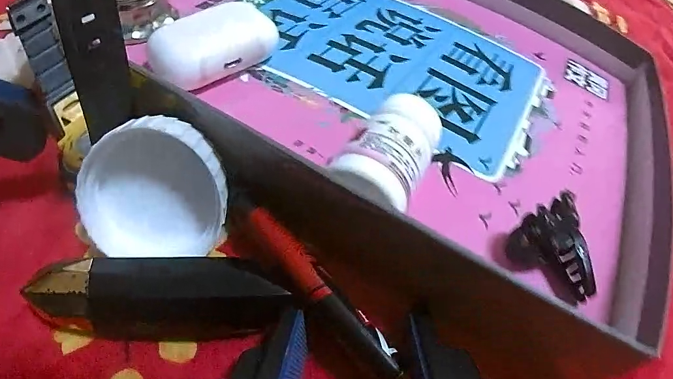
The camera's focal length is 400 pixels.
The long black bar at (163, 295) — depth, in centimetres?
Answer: 10.2 cm.
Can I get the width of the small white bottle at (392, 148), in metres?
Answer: 0.023 m.
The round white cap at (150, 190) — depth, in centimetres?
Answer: 11.3 cm.
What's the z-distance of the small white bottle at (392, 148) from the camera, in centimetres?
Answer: 11.7 cm.
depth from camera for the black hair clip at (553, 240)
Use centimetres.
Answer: 12.1 cm.
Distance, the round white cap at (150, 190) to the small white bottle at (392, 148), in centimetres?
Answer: 7.5 cm.
